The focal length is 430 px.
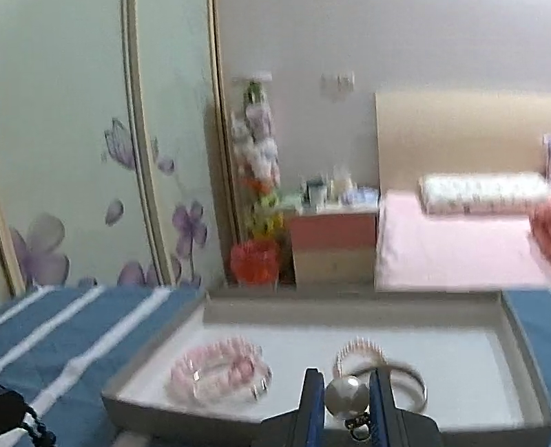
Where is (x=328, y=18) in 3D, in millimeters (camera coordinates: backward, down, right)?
(-2174, -1152, 254)

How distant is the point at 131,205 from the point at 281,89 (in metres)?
1.143

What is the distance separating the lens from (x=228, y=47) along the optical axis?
92.73 inches

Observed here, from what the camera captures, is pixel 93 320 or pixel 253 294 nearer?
pixel 253 294

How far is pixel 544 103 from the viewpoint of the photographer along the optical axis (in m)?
1.896

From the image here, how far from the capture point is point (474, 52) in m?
2.001

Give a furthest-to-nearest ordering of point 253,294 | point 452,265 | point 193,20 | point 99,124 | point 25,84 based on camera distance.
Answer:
1. point 193,20
2. point 99,124
3. point 452,265
4. point 25,84
5. point 253,294

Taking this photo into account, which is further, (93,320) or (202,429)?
(93,320)

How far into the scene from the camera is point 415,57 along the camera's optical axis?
82.77 inches

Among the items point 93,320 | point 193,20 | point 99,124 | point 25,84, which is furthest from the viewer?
point 193,20

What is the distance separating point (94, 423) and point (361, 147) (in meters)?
2.167

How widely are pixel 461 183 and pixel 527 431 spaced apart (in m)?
1.924

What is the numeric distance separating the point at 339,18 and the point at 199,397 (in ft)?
7.454

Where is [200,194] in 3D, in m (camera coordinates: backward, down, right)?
(-2.195, -0.156, -0.394)

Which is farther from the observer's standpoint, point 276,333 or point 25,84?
point 25,84

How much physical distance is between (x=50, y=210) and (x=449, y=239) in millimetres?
1401

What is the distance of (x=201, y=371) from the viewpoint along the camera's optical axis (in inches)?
14.20

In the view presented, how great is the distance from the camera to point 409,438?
7.8 cm

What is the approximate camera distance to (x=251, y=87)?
222.1 cm

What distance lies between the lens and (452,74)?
2065mm

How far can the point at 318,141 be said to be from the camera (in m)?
2.354

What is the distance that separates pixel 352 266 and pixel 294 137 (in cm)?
80.9

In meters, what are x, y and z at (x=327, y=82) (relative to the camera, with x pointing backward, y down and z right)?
(-2.264, -0.790, 0.265)
